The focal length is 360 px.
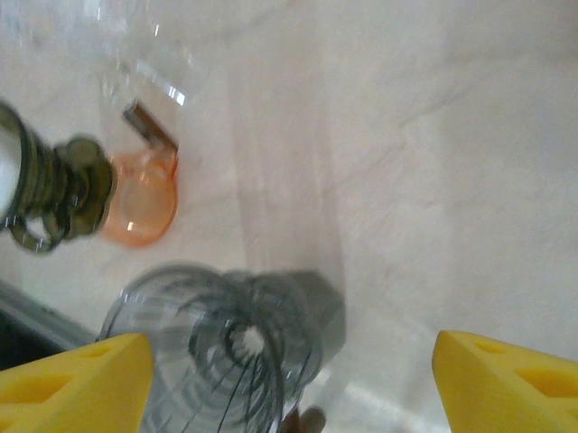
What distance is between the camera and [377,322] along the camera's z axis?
297 millimetres

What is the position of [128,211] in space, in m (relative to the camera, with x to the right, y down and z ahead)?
(-0.170, -0.007, 0.385)

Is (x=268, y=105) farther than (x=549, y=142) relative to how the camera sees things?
Yes

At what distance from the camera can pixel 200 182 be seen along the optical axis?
0.375 metres

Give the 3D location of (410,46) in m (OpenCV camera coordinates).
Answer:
(0.109, -0.149, 0.305)

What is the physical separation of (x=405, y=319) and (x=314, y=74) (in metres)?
0.235

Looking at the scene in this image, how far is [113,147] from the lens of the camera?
42.5 cm

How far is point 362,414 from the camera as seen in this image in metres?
0.295

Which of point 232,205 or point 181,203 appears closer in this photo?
point 232,205

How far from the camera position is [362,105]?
31.6cm

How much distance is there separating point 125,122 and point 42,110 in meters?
0.154

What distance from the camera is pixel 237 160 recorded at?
14.16 inches

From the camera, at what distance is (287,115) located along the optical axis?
0.343 metres

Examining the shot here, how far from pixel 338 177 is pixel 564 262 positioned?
0.593 feet

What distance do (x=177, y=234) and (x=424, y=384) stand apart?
0.273 meters

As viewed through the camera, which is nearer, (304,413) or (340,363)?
(304,413)

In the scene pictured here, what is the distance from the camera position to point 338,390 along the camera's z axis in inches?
11.98
